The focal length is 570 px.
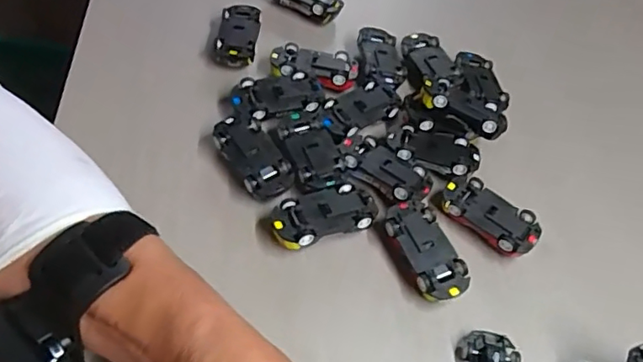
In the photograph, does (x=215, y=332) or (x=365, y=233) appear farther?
(x=365, y=233)

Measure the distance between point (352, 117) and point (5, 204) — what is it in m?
0.221

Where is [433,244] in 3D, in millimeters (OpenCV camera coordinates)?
(67, 38, 343)

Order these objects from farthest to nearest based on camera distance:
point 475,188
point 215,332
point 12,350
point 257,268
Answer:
point 475,188 → point 257,268 → point 12,350 → point 215,332

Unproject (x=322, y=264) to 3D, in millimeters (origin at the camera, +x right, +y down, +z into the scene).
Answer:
(1, 50, 343)

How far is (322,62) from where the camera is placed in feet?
1.391

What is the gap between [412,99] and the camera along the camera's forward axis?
16.18 inches

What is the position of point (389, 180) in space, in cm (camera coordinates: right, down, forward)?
(4.3, 0.0, 36.8)

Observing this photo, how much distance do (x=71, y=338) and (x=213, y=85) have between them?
0.219m

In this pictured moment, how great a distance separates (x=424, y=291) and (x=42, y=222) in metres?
0.204

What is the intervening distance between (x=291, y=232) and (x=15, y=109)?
0.535 ft

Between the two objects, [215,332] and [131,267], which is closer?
[215,332]

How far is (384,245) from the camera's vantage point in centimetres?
35.7

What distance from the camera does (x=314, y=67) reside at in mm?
419

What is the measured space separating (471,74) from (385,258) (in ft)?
0.581

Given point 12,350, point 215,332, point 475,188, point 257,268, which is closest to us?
point 215,332

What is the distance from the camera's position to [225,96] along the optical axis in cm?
40.8

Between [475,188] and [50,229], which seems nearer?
[50,229]

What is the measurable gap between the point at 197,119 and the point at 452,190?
0.179 metres

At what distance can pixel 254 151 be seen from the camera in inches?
14.25

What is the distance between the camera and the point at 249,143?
365 mm

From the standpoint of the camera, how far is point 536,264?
0.372 metres

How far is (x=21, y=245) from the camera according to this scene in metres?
0.259
